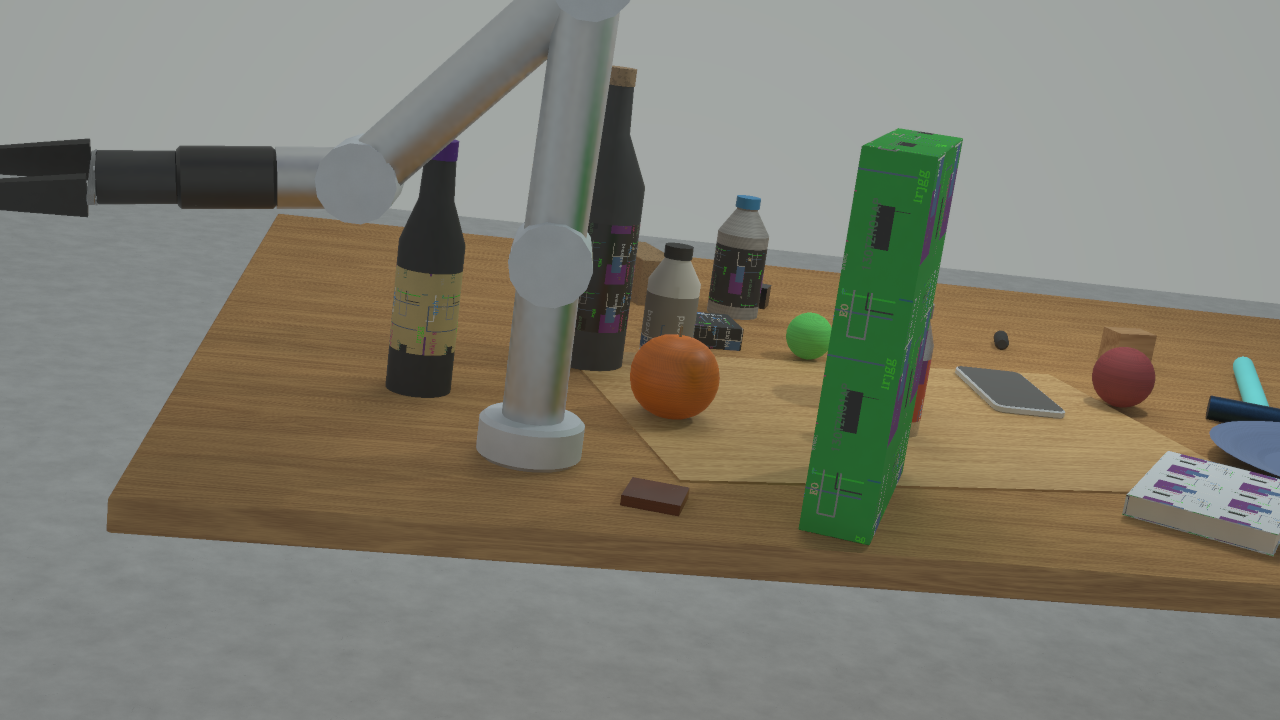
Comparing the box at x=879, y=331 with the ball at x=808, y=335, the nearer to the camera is the box.
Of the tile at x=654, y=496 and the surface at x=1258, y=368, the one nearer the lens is the tile at x=654, y=496.
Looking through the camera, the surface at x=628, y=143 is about 5.0 feet away.
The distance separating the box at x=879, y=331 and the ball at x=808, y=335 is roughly 1.9 feet.
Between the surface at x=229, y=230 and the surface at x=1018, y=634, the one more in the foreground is the surface at x=1018, y=634.
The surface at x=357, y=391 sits 4.5 feet from the camera.
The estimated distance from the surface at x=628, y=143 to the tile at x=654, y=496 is 1.5 feet.
